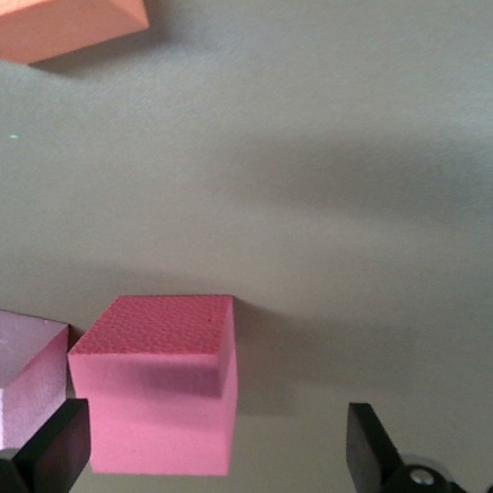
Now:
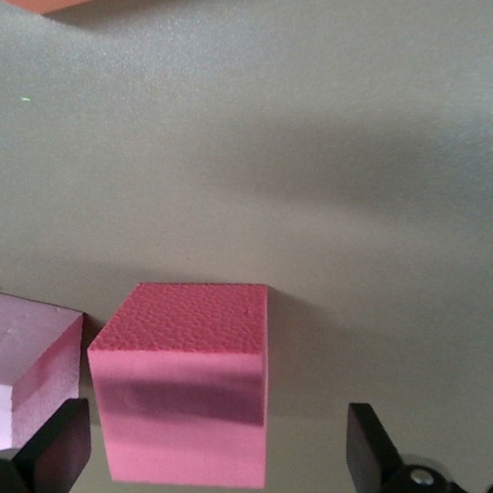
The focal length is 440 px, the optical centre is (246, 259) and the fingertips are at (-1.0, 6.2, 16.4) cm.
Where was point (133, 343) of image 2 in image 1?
[108, 347]
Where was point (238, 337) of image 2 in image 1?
[199, 340]
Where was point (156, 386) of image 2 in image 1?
[128, 384]
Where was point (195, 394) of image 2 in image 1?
[162, 392]
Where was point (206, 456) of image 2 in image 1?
[175, 448]
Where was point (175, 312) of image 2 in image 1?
[147, 321]
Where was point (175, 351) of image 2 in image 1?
[144, 353]
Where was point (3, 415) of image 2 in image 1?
out of view
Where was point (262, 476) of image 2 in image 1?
[225, 466]
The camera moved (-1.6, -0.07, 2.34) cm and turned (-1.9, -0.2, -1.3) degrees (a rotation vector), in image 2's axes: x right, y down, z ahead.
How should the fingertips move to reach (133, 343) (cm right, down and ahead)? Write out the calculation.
Same point in image 1: (108, 347)
Lens distortion: small
Corrected for the turn = (108, 347) rotated by (1.9, 0.2, 1.3) degrees = (109, 329)
Disparity in x = 109 - 133 = -24 px
Pixels from centre = 109 - 246 = -137 px
Depth = (focal length * move right - pixels from centre * move ahead) / disparity = (440 * (-1.6) - (-137) * 2.34) / (-24) = (-704 - (-320.58)) / (-24) = -383.42 / (-24) = 16.0 cm
Right of the camera = (x - centre x) * depth / focal length = (133 - 246) * 16.0 / 440 = -4.1 cm
Down from the camera = (y - centre y) * depth / focal length = (343 - 259) * 16.0 / 440 = 3.1 cm
Offset = (right, down, depth) - fingertips = (-4.1, 3.1, 16.0) - (-1.0, 6.2, 16.4) = (-3.1, -3.1, -0.4) cm
Would the fingertips close on that exact spot? no
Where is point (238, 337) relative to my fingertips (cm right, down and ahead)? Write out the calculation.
Same point in image 1: (199, 340)
Lens distortion: small
Corrected for the turn = (199, 340) rotated by (1.9, 0.2, 1.3) degrees = (199, 324)
Disparity in x = 199 - 238 = -39 px
Pixels from centre = 199 - 246 = -47 px
Depth = (focal length * move right - pixels from centre * move ahead) / disparity = (440 * (-1.6) - (-47) * 2.34) / (-39) = (-704 - (-109.98)) / (-39) = -594.02 / (-39) = 15.2 cm
Right of the camera = (x - centre x) * depth / focal length = (238 - 246) * 15.2 / 440 = -0.3 cm
Down from the camera = (y - centre y) * depth / focal length = (337 - 259) * 15.2 / 440 = 2.7 cm
Offset = (right, down, depth) - fingertips = (-0.3, 2.7, 15.2) - (-1.0, 6.2, 16.4) = (0.7, -3.5, -1.2) cm
Would the fingertips close on that exact spot? no
